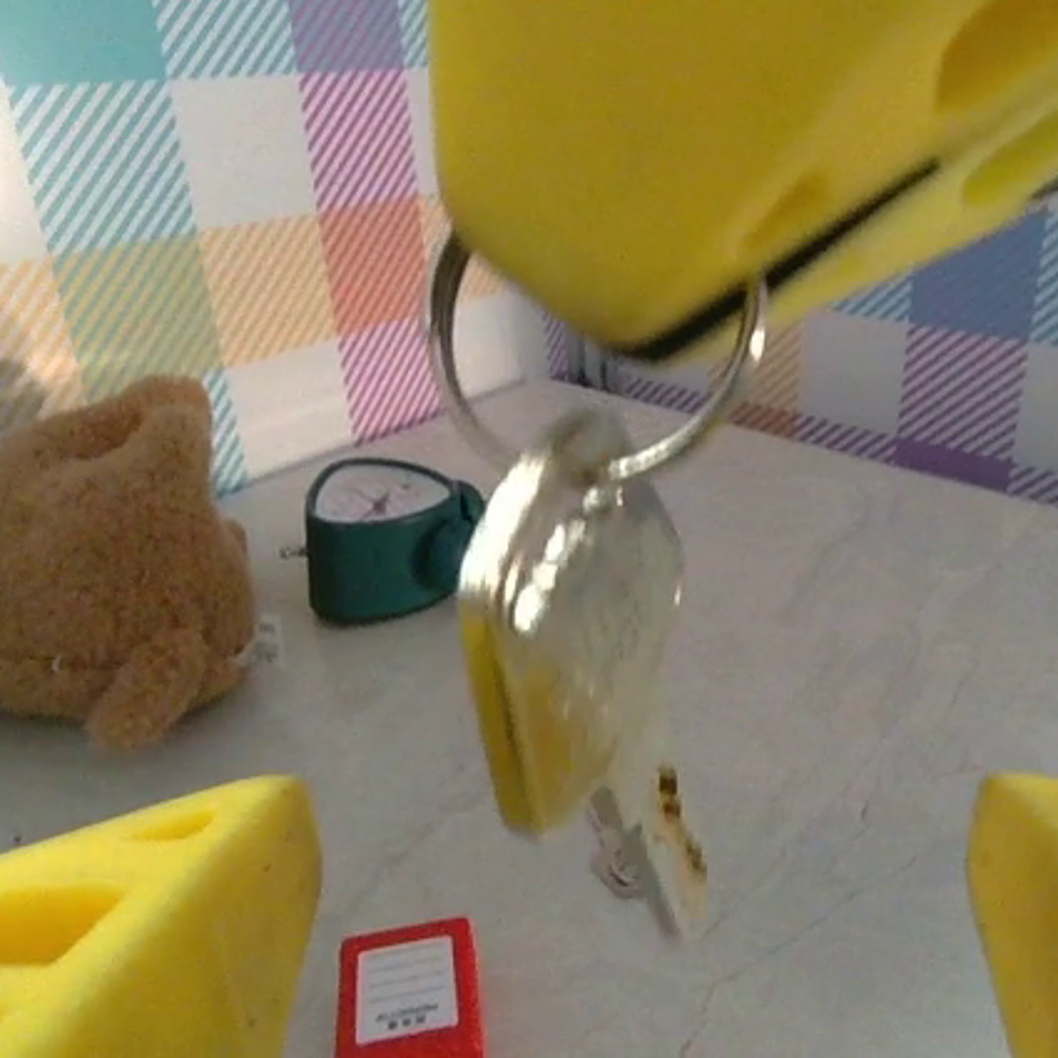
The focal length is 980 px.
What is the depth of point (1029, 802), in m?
0.083
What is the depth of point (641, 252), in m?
0.050
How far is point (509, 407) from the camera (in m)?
0.782
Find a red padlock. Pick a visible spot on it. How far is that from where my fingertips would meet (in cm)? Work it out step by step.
Where the fingertips would meet: pixel (641, 833), depth ~ 9.3 cm
Red padlock: pixel (409, 989), depth ~ 27.3 cm
Ahead = object depth - fingertip depth = 27.3 - 9.3 = 18.0 cm
Right of the fingertips ~ -6.4 cm
Down from the fingertips ~ 11.3 cm
Straight-line distance = sqrt(ahead**2 + right**2 + down**2) = sqrt(18.0**2 + (-6.4)**2 + 11.3**2) = 22.2 cm
